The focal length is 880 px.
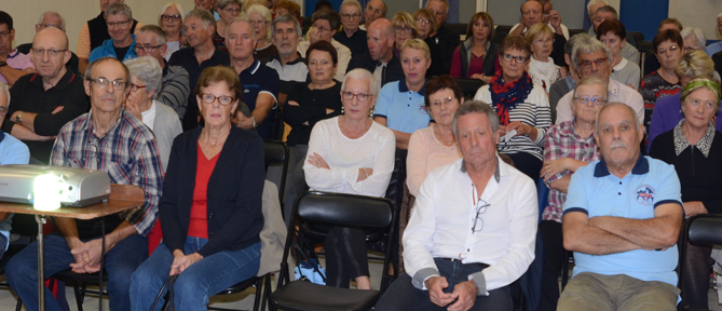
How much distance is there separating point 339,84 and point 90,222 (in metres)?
1.98

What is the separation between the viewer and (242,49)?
5220mm

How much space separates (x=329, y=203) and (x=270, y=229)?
0.26 metres

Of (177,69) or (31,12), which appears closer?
(177,69)

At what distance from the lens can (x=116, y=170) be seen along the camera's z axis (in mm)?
3493

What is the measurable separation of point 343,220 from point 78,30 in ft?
23.3

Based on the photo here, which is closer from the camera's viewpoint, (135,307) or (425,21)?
(135,307)

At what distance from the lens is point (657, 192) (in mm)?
3291

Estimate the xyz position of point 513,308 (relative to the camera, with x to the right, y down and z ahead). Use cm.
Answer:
(55, 55, 325)

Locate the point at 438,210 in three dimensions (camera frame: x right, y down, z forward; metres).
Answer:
(0.29, 0.21, 3.36)

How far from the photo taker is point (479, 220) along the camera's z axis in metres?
3.30

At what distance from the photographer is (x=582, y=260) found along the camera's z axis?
336 cm

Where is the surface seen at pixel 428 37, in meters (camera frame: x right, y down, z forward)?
(0.59, -1.04, 7.83)

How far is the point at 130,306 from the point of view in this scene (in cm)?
345

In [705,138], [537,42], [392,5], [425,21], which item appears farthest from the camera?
[392,5]

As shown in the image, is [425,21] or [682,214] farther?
[425,21]

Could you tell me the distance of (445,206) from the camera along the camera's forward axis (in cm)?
335

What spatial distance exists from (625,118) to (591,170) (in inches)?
8.9

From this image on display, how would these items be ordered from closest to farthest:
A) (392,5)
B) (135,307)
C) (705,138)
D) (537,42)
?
1. (135,307)
2. (705,138)
3. (537,42)
4. (392,5)

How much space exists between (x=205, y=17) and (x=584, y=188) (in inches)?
121

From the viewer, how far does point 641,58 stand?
25.3 ft

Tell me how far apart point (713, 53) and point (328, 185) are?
447 centimetres

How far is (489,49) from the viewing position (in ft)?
23.2
